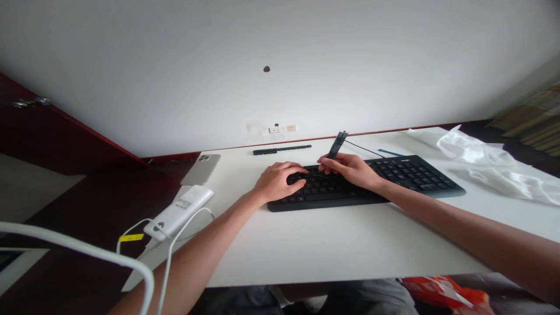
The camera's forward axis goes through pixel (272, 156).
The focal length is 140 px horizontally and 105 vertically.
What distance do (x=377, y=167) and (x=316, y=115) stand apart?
105.4 centimetres

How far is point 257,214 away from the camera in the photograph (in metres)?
0.303

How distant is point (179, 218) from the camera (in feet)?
0.972

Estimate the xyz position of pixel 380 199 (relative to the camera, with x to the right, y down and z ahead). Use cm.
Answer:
(23.3, 12.3, 29.1)

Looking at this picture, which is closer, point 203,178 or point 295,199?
point 295,199

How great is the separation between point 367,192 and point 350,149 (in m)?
0.204

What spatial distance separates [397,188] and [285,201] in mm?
218

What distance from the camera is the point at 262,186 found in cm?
30.4

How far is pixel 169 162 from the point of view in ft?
5.822

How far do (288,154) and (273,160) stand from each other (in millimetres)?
57

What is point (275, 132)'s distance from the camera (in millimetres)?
1344

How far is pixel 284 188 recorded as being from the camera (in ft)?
0.973

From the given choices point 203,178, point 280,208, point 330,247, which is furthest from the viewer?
point 203,178

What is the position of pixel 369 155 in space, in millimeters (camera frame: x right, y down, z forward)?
(294, -7, 409)

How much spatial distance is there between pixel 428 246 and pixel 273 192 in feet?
0.935

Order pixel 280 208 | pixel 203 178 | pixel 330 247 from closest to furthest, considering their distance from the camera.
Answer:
pixel 330 247 < pixel 280 208 < pixel 203 178

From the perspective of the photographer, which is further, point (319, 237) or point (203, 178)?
point (203, 178)

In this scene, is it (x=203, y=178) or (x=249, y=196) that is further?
(x=203, y=178)

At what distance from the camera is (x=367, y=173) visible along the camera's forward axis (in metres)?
0.271

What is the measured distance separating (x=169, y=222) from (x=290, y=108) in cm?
125.6

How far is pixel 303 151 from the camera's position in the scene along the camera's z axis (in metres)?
0.460

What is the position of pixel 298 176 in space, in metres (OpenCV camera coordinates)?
(0.071, 0.072, 0.369)

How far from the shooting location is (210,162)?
0.474m
